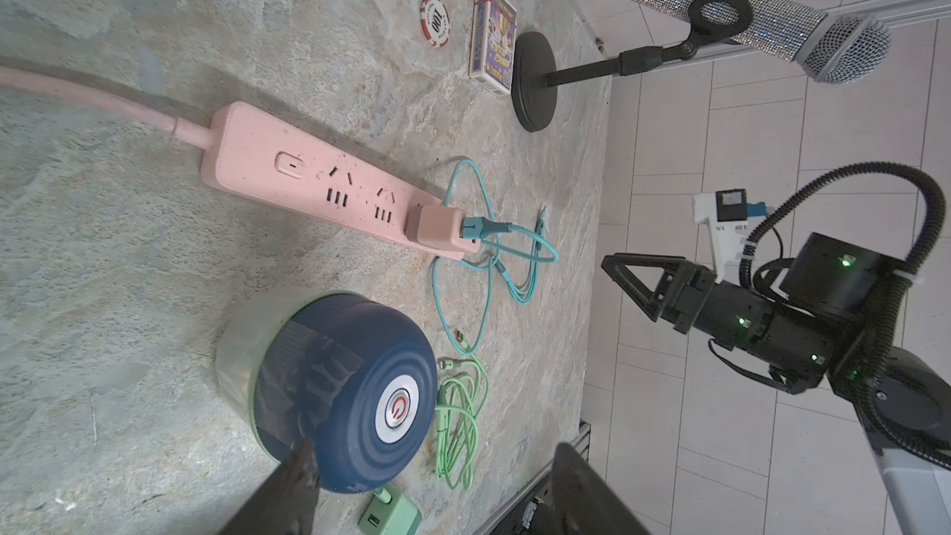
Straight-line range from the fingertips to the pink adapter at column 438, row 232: 7.2 in.
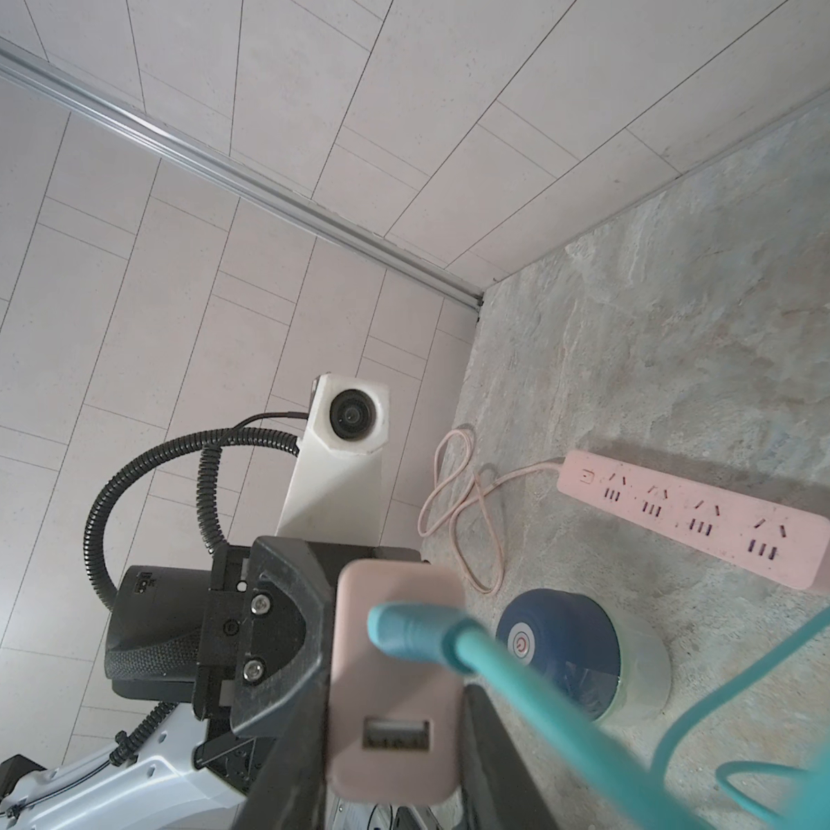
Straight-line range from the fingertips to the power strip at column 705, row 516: 13.2 in.
